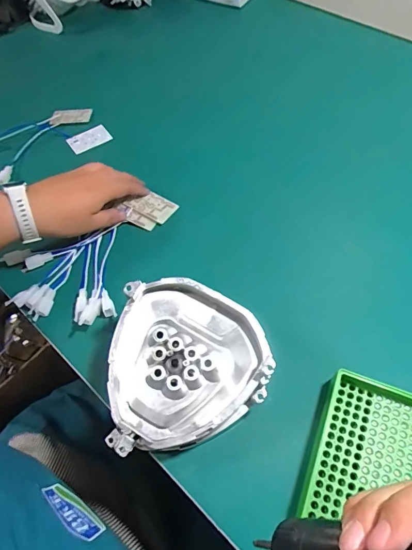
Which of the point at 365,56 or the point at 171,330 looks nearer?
the point at 171,330

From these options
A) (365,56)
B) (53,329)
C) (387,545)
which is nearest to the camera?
(387,545)

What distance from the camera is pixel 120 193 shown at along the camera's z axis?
0.458m

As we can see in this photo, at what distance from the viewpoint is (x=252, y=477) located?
0.351 metres

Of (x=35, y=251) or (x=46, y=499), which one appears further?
(x=35, y=251)

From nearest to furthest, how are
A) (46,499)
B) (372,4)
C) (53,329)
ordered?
(46,499) → (53,329) → (372,4)

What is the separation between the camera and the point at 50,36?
794mm

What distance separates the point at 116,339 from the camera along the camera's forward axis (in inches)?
13.78

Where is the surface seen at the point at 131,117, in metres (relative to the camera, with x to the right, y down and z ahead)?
(-0.126, -0.266, 0.671)

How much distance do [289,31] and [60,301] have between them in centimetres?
63.4

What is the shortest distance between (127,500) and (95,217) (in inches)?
13.62

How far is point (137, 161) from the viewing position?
64.4 centimetres

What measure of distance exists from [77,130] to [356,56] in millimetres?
485

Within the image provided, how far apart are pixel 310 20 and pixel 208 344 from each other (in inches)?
26.72

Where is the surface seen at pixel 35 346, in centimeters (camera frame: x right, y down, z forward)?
(-29.1, 12.2, 67.9)

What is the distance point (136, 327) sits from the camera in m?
0.361

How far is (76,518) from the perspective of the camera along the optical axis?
1.076ft

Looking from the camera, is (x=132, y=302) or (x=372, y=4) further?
(x=372, y=4)

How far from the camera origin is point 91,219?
452 millimetres

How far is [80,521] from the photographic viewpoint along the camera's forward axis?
1.070 ft

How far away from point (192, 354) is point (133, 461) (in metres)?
0.266

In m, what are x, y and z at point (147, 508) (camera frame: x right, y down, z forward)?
(-0.070, 0.281, 0.477)

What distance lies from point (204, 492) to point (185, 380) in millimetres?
107
